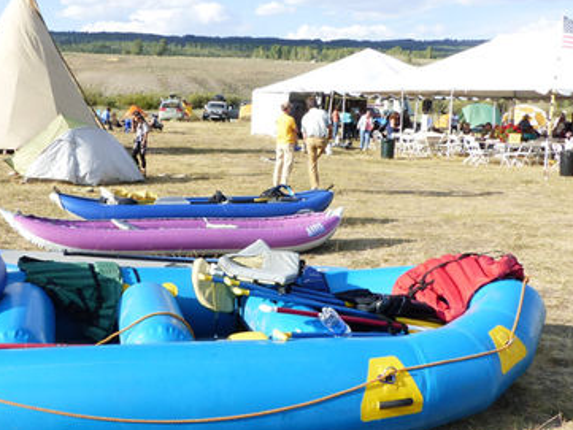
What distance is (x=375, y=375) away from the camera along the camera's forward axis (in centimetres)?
374

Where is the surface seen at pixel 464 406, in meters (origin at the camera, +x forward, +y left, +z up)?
(4.02, -0.97, -1.05)

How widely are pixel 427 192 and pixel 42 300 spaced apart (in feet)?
35.5

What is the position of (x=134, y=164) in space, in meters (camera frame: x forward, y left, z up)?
(14.26, 2.99, 0.99)

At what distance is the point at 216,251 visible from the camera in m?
7.75

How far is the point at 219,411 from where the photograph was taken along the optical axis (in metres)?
3.43

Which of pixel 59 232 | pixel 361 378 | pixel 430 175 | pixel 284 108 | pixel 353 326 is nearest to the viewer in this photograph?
pixel 361 378

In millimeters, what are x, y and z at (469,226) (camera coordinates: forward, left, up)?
(10608, -2598, -165)

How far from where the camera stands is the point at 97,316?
4.71 meters

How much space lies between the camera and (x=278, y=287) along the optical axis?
472cm

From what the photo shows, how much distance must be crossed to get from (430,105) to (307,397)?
34.8m

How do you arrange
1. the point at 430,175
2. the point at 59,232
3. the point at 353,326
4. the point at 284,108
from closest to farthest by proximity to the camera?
1. the point at 353,326
2. the point at 59,232
3. the point at 284,108
4. the point at 430,175

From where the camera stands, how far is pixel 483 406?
415cm

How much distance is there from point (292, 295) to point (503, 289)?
54.4 inches

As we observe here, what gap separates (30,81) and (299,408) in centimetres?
1448

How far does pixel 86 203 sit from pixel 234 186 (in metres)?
5.32

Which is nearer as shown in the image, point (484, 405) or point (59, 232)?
point (484, 405)

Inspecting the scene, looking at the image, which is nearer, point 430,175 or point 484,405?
point 484,405

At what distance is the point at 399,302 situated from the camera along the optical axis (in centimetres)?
490

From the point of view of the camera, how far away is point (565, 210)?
12.6 m

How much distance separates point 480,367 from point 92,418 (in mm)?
2101

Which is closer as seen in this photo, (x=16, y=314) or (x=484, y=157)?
(x=16, y=314)

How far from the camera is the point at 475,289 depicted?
16.3 feet
